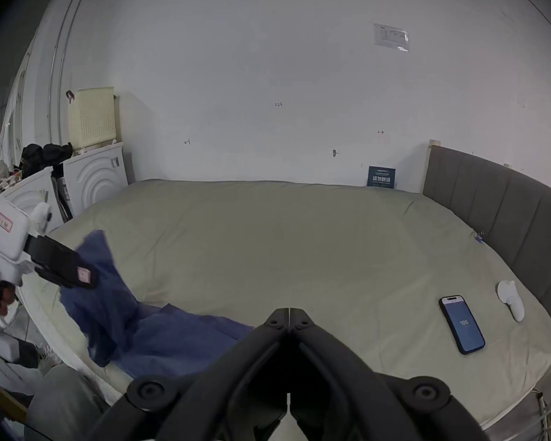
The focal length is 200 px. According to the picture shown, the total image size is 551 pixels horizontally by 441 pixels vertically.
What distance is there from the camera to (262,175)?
1.263 metres

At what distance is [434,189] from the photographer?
33.39 inches

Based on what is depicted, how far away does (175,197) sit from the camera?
0.971 metres

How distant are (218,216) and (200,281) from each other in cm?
34.6

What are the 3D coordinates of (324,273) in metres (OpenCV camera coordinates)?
(0.116, 0.125, 0.454)

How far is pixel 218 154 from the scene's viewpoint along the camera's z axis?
1.258 m

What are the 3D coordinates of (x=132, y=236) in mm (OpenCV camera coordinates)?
(-518, 55, 608)

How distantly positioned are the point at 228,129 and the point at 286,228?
0.864 metres

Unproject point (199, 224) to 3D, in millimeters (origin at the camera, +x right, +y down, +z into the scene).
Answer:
(-274, 14, 689)

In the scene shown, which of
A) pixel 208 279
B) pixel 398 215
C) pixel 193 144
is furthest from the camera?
pixel 193 144

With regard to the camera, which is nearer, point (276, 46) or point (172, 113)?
point (276, 46)

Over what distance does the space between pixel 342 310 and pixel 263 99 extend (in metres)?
1.159

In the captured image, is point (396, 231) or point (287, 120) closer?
point (396, 231)

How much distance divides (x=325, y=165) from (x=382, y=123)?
436 millimetres

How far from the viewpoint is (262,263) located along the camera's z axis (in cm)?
49.4

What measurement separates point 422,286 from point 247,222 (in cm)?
57.7

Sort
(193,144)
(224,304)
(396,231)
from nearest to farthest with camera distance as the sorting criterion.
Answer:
(224,304), (396,231), (193,144)

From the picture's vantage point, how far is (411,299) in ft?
1.139

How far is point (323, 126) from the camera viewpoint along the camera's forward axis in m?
1.063

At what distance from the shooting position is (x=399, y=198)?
90.1 cm

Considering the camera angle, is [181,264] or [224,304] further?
[181,264]

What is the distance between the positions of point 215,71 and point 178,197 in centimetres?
82.7

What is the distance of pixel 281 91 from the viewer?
1015 mm
